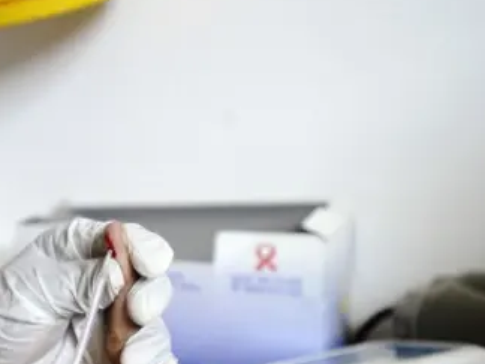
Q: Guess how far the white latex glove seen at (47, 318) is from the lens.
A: Around 64.1 centimeters.
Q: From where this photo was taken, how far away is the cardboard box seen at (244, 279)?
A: Around 77.4 centimeters.
